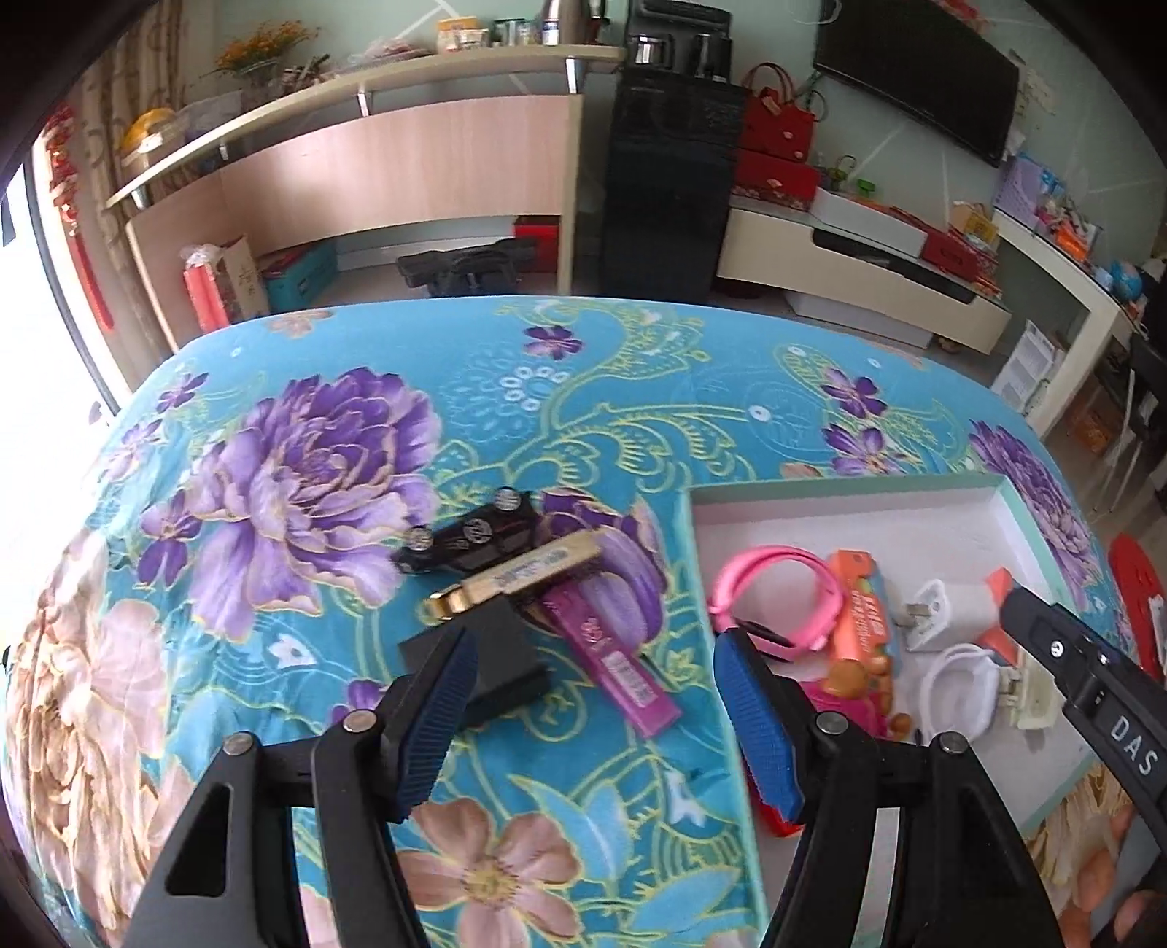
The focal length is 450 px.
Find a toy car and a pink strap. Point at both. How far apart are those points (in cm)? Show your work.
Toy car: at (475, 542), depth ≈ 19.5 cm
Pink strap: at (772, 595), depth ≈ 21.1 cm
Difference in the image plane ≈ 14.6 cm
Depth difference = 21.1 - 19.5 = 1.6 cm
Distance = √(difference in the image plane² + depth difference²) = √(14.6² + 1.6²) = 14.7 cm
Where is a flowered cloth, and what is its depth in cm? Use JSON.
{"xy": [306, 453], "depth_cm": 24.7}
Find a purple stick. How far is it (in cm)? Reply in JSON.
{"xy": [617, 668], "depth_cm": 17.9}
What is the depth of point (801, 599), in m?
0.210
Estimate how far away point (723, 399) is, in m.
0.294
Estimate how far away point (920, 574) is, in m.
0.221
